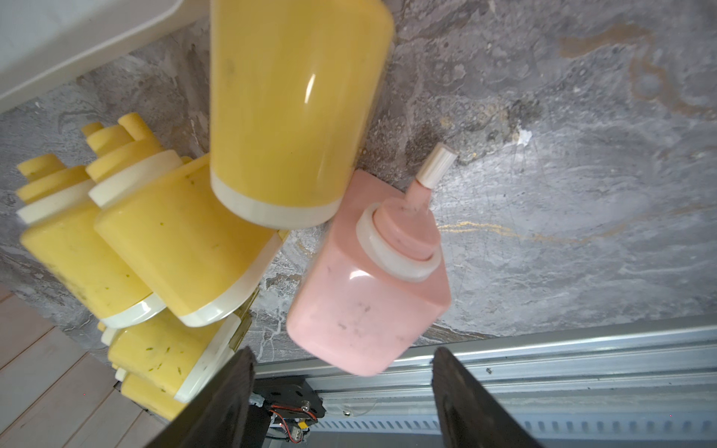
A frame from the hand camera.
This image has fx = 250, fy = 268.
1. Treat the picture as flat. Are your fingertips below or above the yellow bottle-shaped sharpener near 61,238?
below
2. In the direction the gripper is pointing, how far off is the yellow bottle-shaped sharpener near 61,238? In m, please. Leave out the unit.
0.032
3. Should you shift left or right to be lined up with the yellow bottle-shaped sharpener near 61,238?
left
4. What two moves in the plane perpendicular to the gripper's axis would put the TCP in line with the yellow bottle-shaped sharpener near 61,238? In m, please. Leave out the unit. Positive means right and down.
(-0.126, -0.032)
